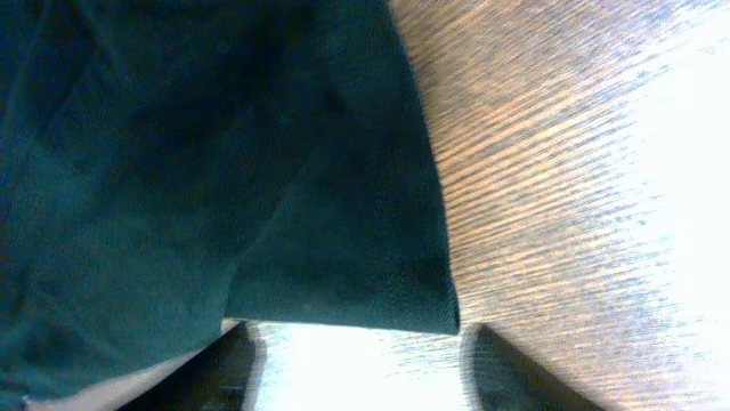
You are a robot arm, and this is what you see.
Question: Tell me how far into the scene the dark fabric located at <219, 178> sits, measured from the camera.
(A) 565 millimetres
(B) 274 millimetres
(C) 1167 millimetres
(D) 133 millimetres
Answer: (D)

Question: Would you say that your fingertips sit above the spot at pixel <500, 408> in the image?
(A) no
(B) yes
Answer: (B)

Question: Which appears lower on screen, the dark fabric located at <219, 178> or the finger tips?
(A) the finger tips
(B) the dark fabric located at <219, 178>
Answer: (A)

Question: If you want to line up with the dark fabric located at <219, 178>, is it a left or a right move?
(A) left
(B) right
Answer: (A)

